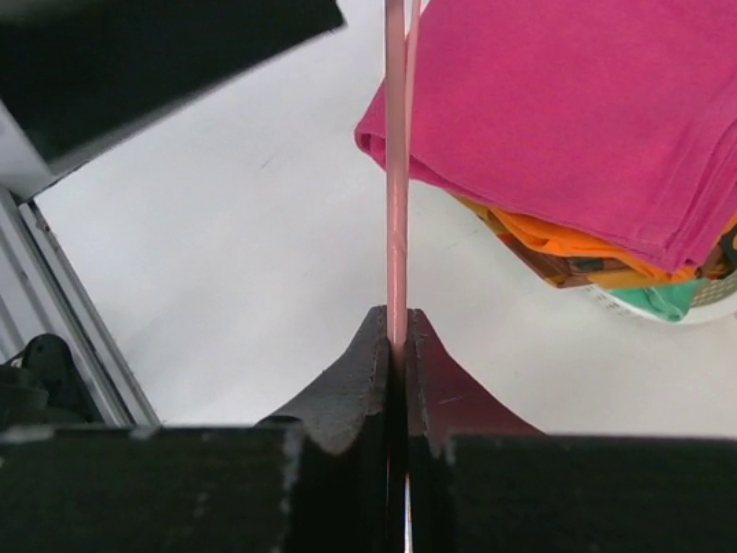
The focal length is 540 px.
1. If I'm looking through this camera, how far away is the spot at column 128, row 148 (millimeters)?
Depth: 622 mm.
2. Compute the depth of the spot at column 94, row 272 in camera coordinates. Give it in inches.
The depth is 21.9 in.
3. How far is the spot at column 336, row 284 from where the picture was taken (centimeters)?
Estimated at 51.5 cm.
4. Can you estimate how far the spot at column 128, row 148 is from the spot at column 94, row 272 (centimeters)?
Straight line: 15.5 cm.
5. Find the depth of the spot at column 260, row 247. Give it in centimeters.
About 54.4 cm from the camera.
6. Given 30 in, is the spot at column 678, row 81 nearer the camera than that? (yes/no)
Yes.
